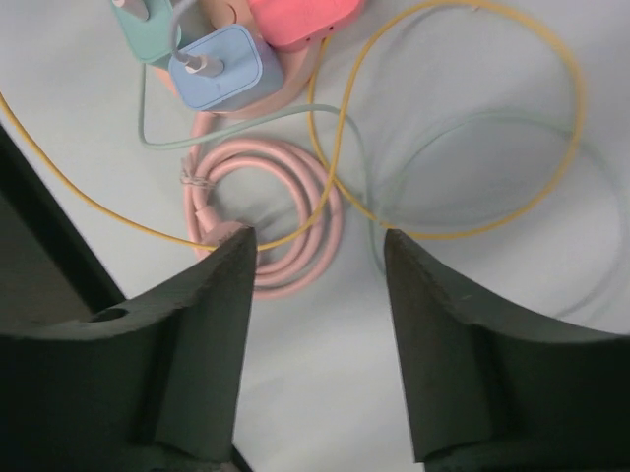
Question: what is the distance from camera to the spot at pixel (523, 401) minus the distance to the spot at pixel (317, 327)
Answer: -23.1 centimeters.

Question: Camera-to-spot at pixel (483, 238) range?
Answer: 26.4 centimeters.

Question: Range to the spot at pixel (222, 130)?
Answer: 26.6 centimeters.

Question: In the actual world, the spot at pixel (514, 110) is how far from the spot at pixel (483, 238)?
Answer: 8.3 centimeters.

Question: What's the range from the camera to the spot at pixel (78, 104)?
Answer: 29.3 centimeters.

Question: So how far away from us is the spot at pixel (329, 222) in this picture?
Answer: 27.5 centimeters.

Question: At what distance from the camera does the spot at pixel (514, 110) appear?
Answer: 25.6 centimeters.

